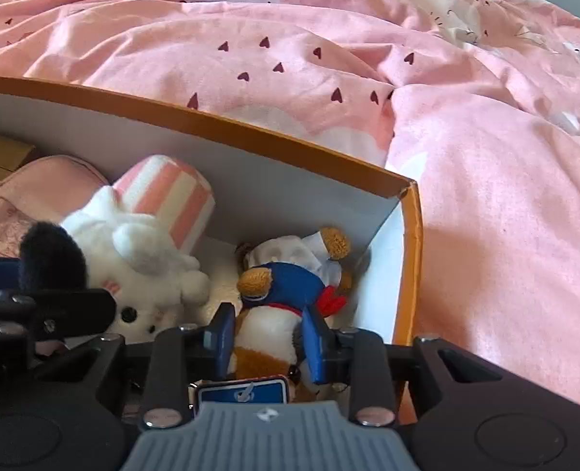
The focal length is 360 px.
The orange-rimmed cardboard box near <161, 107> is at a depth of 15.7 cm.
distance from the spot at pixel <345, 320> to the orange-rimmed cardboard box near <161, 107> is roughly 15.2 cm
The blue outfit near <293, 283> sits 18.5 cm from the camera.
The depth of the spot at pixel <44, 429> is 4.5 cm.
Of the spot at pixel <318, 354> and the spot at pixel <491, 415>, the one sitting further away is the spot at pixel <318, 354>.
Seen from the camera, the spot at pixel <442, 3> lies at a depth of 45.2 cm.
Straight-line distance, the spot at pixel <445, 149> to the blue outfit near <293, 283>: 12.5 cm.
